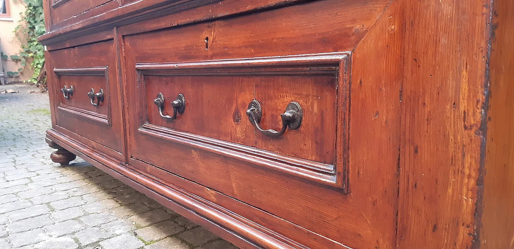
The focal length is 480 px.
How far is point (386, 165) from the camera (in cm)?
73.3
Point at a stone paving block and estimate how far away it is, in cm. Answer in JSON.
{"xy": [159, 231], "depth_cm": 139.0}
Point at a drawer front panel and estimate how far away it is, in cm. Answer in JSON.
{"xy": [231, 106], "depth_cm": 99.0}
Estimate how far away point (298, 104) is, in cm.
85.7
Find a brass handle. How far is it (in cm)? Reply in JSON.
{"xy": [286, 118], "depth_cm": 84.7}
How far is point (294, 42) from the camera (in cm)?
83.0
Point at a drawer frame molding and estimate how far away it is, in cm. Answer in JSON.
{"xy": [254, 153], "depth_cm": 93.8}
